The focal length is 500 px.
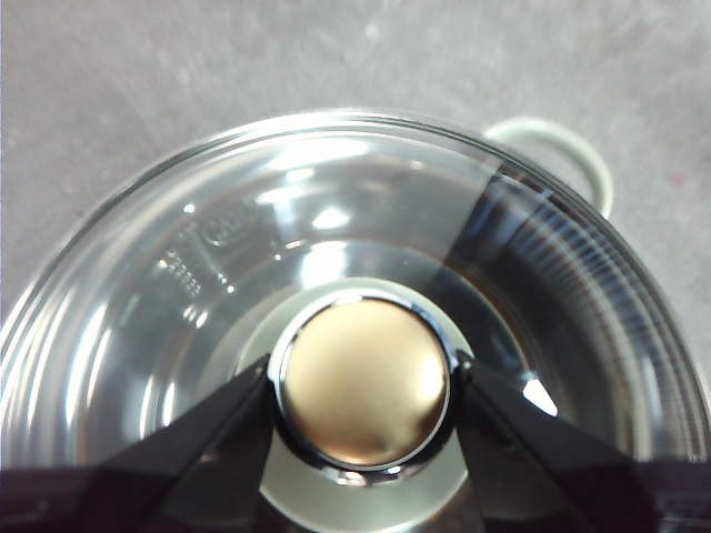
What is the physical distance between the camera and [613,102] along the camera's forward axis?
41.3 centimetres

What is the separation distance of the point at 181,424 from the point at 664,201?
0.394m

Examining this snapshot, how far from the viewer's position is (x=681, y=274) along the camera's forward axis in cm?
35.8

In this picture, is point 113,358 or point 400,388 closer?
point 400,388

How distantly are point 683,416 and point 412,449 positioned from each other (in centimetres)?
12.0

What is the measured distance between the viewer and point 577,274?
188 mm

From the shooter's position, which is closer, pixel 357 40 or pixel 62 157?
pixel 62 157

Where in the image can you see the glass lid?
(223, 289)

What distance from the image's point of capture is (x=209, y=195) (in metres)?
0.193

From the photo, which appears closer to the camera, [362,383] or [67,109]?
[362,383]

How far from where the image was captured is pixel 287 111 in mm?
390

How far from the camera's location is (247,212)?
0.202m

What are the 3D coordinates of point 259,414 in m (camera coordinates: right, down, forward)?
(-0.022, 0.031, 0.107)

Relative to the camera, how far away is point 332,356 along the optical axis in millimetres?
109

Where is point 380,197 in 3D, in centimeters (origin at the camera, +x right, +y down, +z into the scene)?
(0.7, -2.9, 20.7)

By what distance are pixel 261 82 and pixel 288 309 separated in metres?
0.319

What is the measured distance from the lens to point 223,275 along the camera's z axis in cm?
21.0

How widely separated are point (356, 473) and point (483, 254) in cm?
12.5
